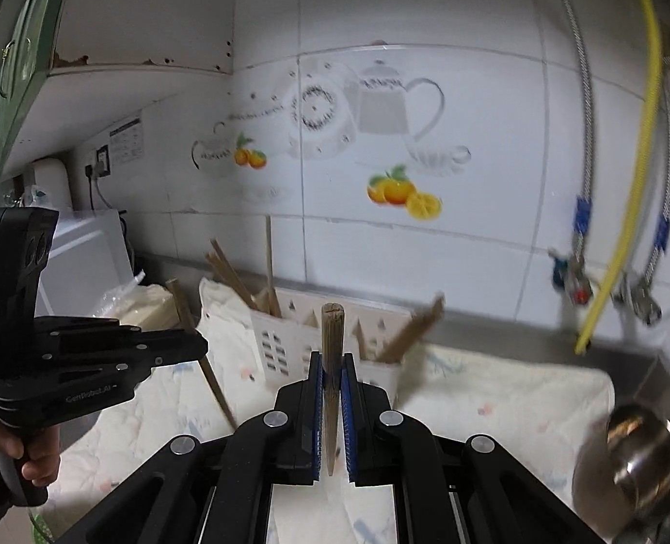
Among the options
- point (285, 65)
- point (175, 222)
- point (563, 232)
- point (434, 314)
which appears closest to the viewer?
point (434, 314)

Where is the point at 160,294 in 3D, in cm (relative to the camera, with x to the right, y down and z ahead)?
(-37.5, 4.4, 56.2)

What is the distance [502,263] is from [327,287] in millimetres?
268

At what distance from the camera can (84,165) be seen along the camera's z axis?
638 mm

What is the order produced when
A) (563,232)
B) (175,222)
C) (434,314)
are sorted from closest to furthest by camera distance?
(434,314), (563,232), (175,222)

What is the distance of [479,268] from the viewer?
0.370m

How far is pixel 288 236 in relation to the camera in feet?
1.545

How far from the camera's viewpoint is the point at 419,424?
2.99 inches

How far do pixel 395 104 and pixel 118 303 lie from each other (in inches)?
23.46

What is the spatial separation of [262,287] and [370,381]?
253 mm

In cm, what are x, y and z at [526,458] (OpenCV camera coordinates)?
(25.2, 23.7, 27.1)

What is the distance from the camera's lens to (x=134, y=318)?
49.0 centimetres

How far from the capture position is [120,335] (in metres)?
0.160

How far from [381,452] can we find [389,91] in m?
0.383

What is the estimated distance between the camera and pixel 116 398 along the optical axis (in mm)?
104

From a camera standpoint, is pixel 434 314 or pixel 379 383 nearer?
pixel 434 314

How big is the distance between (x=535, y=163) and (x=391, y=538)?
1.483 ft

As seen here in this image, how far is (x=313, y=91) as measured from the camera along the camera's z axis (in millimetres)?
361

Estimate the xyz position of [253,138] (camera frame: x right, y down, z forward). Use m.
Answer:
(-0.125, -0.211, 0.423)

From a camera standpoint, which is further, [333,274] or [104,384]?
[333,274]

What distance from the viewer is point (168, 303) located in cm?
55.3

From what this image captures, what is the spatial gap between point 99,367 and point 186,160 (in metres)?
0.492

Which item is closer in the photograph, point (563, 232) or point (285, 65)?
point (563, 232)
